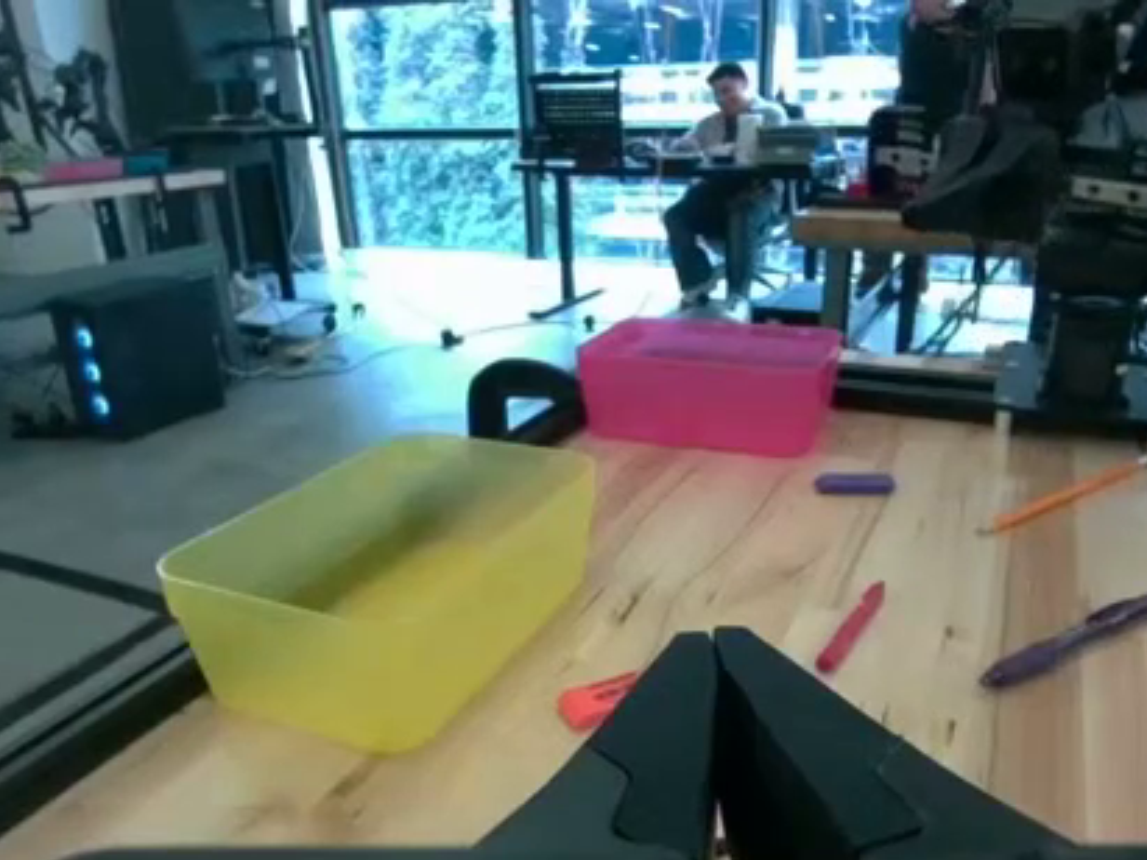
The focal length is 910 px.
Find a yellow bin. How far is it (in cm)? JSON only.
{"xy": [369, 590], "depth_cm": 47.5}
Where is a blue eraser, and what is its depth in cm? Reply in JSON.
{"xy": [833, 484], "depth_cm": 59.2}
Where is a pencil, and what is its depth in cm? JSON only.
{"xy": [1120, 473], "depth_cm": 60.0}
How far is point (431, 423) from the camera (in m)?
3.174
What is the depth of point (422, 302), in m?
4.485
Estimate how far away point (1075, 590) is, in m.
0.468
